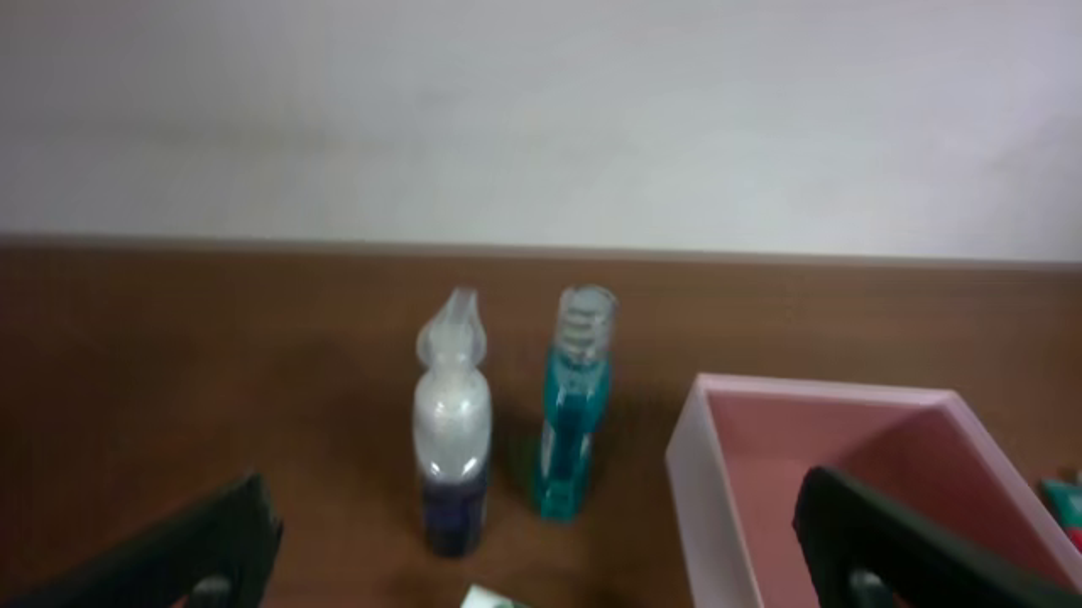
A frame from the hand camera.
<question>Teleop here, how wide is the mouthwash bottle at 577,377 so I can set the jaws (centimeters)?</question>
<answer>Best guess: 3.5 centimeters.</answer>
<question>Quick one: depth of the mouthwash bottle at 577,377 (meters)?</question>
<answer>It's about 0.319 meters away.</answer>
